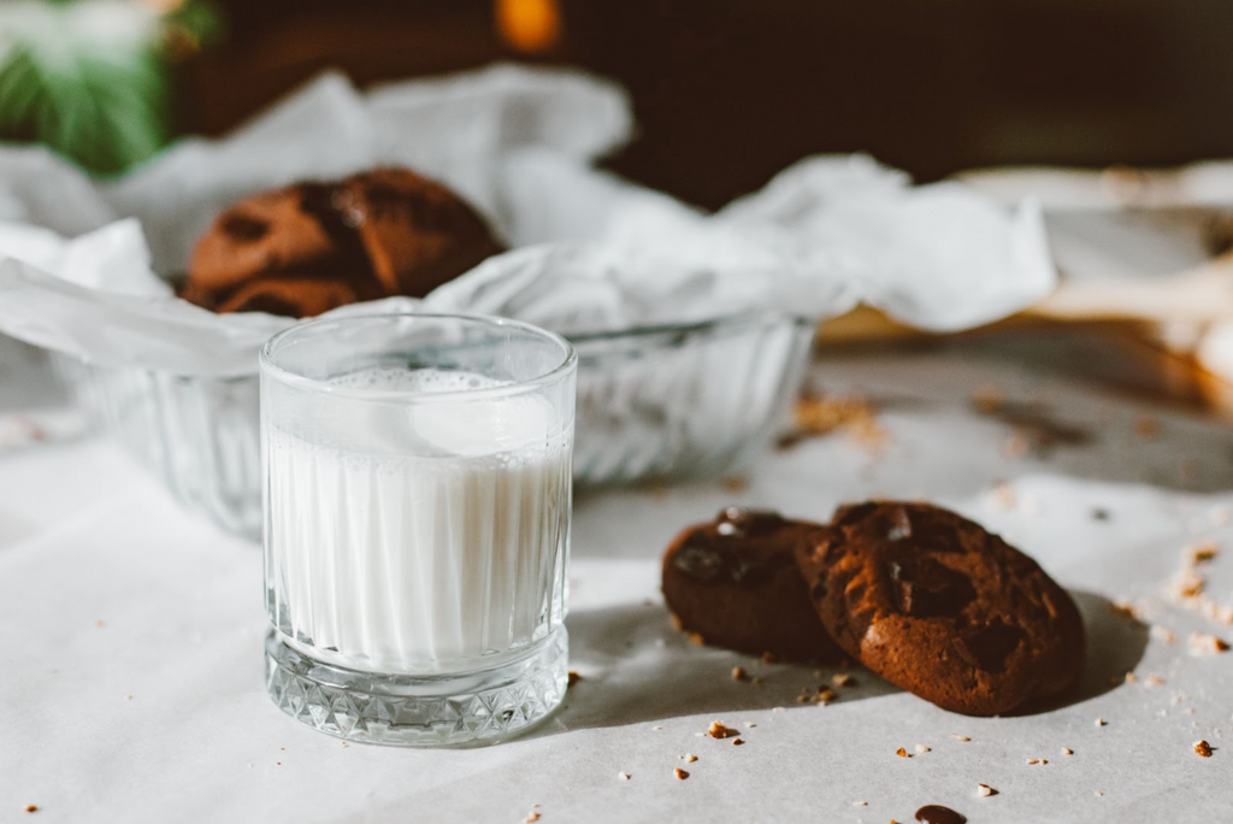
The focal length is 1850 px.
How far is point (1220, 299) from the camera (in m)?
0.731
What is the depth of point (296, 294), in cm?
54.6
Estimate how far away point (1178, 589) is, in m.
0.541
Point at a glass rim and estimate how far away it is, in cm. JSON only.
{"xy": [413, 394], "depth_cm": 42.6}
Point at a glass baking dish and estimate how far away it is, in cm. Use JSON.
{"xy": [619, 410], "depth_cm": 57.5}
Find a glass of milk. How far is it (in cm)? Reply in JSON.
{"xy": [417, 525], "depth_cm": 43.7}
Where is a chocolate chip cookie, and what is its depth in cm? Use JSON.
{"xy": [942, 608], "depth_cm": 46.7}
